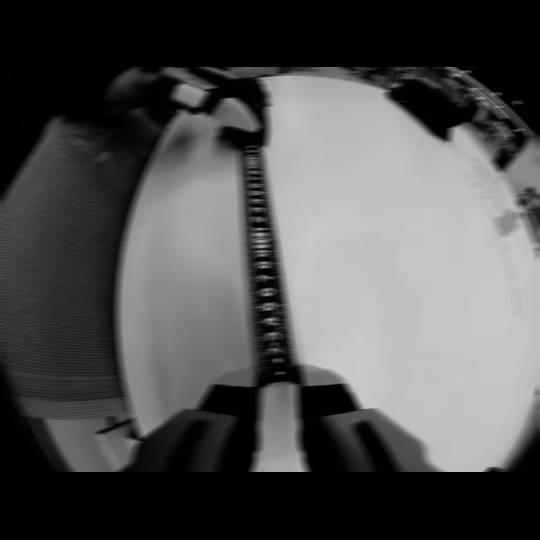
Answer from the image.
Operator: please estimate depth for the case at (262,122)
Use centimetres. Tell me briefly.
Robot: Close to 16.1 centimeters.
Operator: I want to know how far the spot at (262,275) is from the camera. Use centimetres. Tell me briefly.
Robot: Roughly 13.1 centimeters.
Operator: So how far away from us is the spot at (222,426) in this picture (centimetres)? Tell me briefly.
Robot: 4.8 centimeters.
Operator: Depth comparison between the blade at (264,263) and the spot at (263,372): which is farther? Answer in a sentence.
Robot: The farther one is the blade at (264,263).
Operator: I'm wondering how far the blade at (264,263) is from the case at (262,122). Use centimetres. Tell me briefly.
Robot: roughly 15.8 centimeters
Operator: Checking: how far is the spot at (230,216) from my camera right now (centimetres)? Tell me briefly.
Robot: 16.2 centimeters or so.
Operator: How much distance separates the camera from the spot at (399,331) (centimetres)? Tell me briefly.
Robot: Maybe 12.0 centimeters.
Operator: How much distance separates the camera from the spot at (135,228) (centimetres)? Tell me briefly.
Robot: Maybe 17.1 centimeters.
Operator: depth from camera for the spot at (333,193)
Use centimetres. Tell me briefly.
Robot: Depth: 16.4 centimeters.
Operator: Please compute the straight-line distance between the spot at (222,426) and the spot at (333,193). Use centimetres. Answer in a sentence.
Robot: I get 18.8 centimeters.
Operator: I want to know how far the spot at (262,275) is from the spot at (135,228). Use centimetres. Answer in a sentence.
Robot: It comes to 16.0 centimeters.
